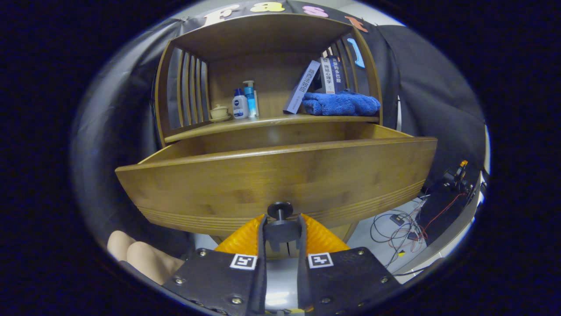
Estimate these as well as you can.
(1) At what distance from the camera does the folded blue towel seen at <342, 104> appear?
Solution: Approximately 27.1 cm.
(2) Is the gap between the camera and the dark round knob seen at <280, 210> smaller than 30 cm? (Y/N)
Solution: Y
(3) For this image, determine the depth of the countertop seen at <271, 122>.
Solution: I'd say 28.3 cm.
